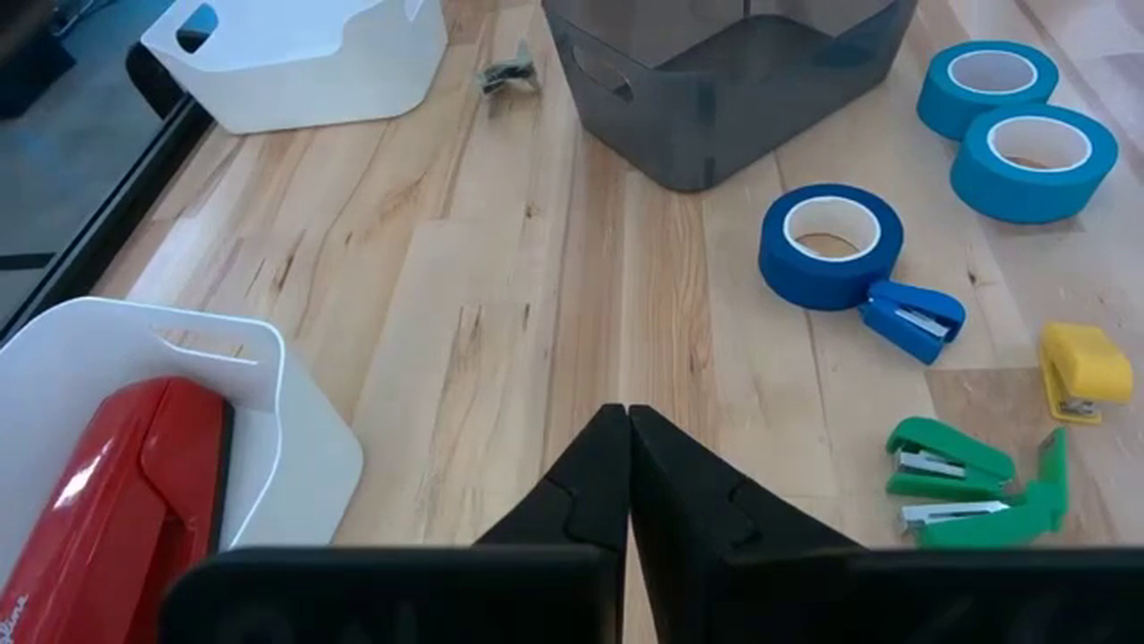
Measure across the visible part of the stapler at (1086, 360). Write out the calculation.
Real span ≈ 3.7 cm
Edges: (1086, 326), (1086, 423)
Span in pixels = 423 − 326 = 97 px
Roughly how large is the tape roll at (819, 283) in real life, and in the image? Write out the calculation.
Real span ≈ 5.8 cm
Edges: (762, 239), (897, 254)
Span in pixels = √((897 − 762)² + (254 − 239)²) = 136 px
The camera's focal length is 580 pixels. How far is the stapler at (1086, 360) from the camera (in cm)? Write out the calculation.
Depth = focal length × real span / span in pixels = 580 × 3.7 / 97 = 22.1 cm
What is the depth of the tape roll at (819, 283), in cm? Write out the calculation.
Depth = focal length × real span / span in pixels = 580 × 5.8 / 136 = 24.7 cm
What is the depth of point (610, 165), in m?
0.362
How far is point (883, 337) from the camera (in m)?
0.258
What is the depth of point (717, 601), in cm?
5.9
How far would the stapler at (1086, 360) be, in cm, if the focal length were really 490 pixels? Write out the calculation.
Depth = focal length × real span / span in pixels = 490 × 3.7 / 97 = 18.7 cm
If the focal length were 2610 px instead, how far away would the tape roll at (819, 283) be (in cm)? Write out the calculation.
Depth = focal length × real span / span in pixels = 2610 × 5.8 / 136 = 111.3 cm
